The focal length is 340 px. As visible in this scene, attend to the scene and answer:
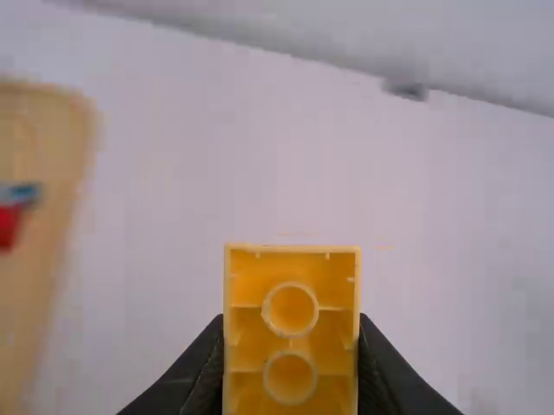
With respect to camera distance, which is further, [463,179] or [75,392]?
[463,179]

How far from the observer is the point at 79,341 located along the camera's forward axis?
0.741 ft

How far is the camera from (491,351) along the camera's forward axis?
0.32 m

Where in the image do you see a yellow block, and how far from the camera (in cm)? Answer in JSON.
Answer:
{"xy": [292, 332], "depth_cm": 7.4}

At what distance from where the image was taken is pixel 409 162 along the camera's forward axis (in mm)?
402

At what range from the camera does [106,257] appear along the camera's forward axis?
25.5 centimetres

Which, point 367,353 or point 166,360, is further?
point 166,360

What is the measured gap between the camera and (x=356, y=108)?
41.8cm

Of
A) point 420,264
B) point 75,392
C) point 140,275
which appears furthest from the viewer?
point 420,264

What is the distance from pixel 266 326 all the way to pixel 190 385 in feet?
0.07

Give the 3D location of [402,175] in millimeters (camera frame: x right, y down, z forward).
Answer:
(136, -41, 389)

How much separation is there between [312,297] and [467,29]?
50.0 centimetres

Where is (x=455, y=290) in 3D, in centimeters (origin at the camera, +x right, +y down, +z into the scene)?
(17.3, 8.0, 33.9)

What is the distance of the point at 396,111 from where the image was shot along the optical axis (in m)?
0.44

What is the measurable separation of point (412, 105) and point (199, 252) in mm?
349

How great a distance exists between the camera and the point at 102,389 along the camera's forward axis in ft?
0.72

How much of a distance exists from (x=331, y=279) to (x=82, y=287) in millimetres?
230

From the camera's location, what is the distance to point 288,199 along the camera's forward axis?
328 millimetres
